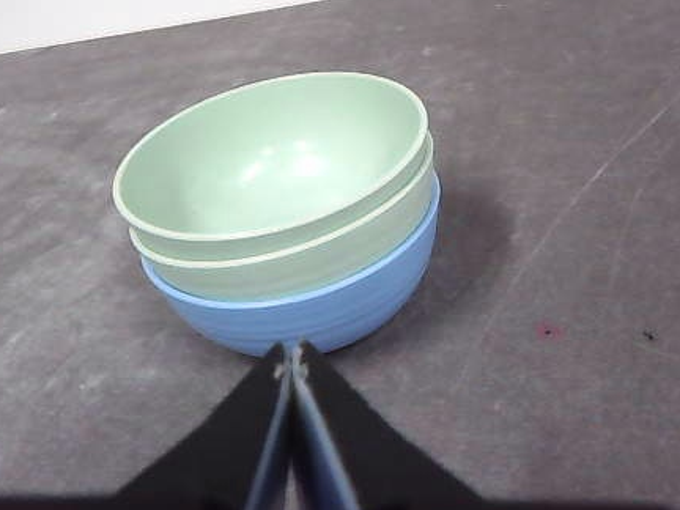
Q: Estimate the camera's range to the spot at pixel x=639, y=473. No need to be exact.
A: about 10 inches
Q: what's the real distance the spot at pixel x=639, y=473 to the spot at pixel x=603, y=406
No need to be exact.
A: about 1 inch
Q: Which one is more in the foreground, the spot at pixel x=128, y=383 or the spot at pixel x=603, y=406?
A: the spot at pixel x=603, y=406
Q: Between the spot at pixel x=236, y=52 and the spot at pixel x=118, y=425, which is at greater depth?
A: the spot at pixel x=236, y=52
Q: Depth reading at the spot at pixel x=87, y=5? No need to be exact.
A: about 32 inches
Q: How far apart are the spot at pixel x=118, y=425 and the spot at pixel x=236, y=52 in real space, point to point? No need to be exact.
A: about 18 inches
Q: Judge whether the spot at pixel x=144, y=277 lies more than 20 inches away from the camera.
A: no
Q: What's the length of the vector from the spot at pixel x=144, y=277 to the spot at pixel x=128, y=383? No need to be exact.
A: about 3 inches
